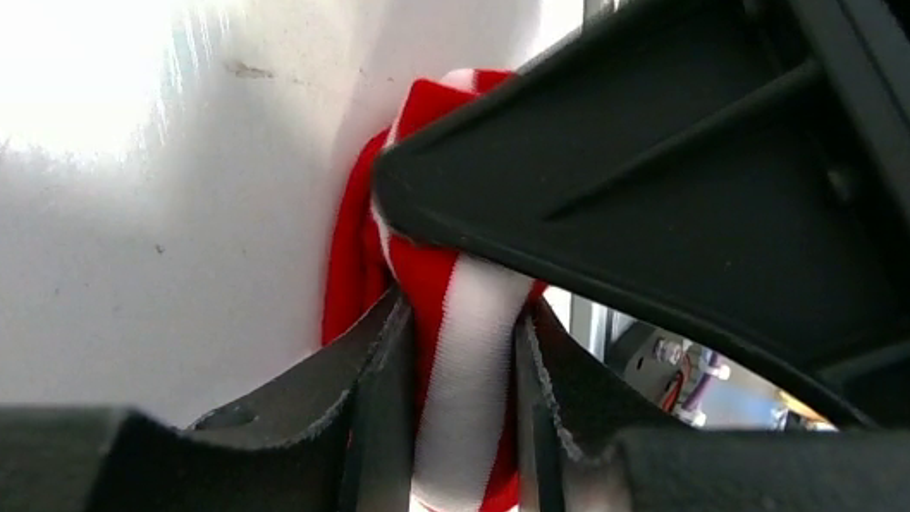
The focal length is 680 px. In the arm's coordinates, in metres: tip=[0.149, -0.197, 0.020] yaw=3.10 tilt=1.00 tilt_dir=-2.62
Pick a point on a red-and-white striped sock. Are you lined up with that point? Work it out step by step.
Red-and-white striped sock: pixel (468, 299)
Spot straight below the gripper: (400, 265)
Error right in the picture ≈ -0.021 m (as if seen from straight overhead; perspective puts the point's pixel right of the landing spot)
Error up in the picture ≈ 0.014 m (as if seen from straight overhead; perspective puts the point's pixel below the landing spot)
Picture right, in the arm's axes = (cos(yaw), sin(yaw)) = (cos(3.10), sin(3.10)) = (-0.999, 0.042)
Picture up, in the arm's axes = (-sin(yaw), cos(yaw)) = (-0.042, -0.999)
Move = error right × picture right + error up × picture up = -0.021 × (-0.999, 0.042) + 0.014 × (-0.042, -0.999) = (0.020, -0.015) m
New position = tip + move = (0.149, -0.197) + (0.020, -0.015) = (0.169, -0.212) m
Length of the move = √(0.020² + (-0.015)²) = 0.025 m
Lined up (within 0.02 m)? 0.025 ≥ 0.02, so no
